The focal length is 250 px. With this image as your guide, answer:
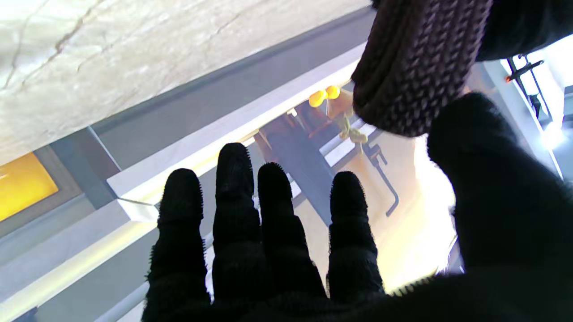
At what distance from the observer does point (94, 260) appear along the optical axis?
33.0 cm

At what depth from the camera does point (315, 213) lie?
47.7 centimetres

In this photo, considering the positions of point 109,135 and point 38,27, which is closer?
point 38,27

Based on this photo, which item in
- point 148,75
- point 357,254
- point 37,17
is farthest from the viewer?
point 148,75

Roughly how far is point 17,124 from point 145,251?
0.214 m

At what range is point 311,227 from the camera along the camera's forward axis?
1.533 feet

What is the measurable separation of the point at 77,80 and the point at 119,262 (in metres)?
0.245

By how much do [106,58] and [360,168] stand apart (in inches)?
18.75

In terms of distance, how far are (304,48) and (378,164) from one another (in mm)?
322

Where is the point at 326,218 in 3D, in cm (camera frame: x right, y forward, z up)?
(7.9, 48.4, -11.5)

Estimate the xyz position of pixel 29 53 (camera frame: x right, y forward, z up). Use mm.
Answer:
(-195, 181, 82)

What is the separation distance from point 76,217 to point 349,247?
39.4 cm

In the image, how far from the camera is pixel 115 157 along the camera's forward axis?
374mm

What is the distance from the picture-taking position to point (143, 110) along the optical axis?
0.407 metres

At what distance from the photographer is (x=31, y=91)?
22.1cm

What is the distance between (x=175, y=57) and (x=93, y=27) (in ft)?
0.441

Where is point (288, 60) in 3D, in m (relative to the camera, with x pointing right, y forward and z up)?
(0.005, 0.545, 0.225)

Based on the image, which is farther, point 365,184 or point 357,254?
point 365,184

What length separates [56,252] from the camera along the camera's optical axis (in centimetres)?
31.7

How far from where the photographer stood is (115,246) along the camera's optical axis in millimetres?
344

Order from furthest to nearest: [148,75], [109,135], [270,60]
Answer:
[270,60]
[109,135]
[148,75]

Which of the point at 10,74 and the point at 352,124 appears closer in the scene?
the point at 10,74

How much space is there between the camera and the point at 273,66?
52.6 cm
